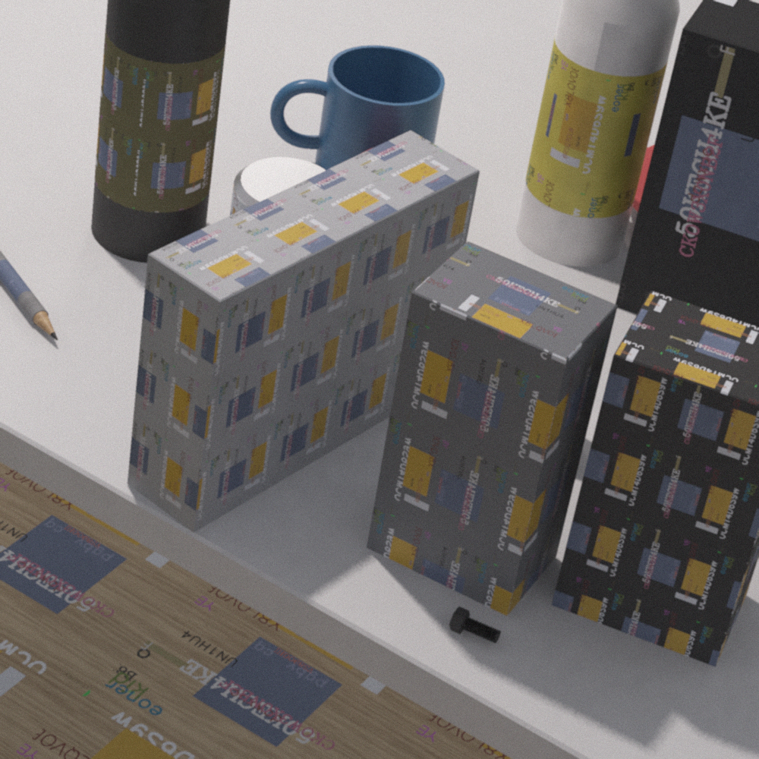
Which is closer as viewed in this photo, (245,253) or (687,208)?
(245,253)

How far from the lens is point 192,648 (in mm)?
2471

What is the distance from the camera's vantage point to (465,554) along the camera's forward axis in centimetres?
126.3

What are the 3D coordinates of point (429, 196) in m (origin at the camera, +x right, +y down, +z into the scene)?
(0.029, -0.104, 1.303)

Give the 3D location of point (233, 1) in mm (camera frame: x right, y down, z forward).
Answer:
(-115, -297, 1794)

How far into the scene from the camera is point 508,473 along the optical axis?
121.8 cm

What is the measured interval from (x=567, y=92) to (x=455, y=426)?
1.157 ft

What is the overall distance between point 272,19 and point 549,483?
26.20 inches

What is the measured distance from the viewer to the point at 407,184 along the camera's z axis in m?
1.31

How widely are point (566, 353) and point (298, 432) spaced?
0.709 ft

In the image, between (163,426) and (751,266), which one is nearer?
(163,426)

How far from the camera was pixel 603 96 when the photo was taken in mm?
1480

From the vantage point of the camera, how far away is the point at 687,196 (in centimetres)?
146.1

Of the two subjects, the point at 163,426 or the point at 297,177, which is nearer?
the point at 163,426

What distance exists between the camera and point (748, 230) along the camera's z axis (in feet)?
4.78

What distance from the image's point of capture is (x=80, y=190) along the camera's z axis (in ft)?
5.09

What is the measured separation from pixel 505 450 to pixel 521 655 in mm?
119
